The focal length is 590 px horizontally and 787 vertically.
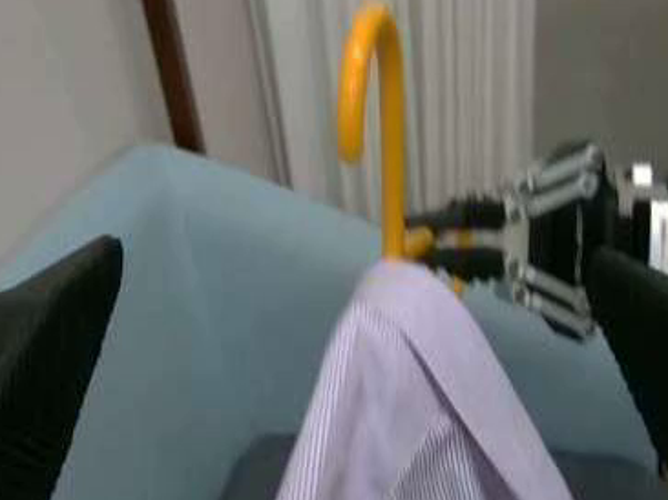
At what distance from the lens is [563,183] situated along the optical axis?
0.360m

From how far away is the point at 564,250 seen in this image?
1.176 ft

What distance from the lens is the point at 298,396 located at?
0.883 metres

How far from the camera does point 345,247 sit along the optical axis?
813mm

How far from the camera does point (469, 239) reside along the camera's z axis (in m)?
0.375

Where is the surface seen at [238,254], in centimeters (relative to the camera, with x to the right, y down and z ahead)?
(-13.4, 0.5, 81.5)

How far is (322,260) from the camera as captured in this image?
809 mm

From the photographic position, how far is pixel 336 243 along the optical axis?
2.667ft

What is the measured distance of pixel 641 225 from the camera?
0.359 meters

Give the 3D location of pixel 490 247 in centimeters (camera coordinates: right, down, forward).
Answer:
(9.5, -0.1, 36.7)
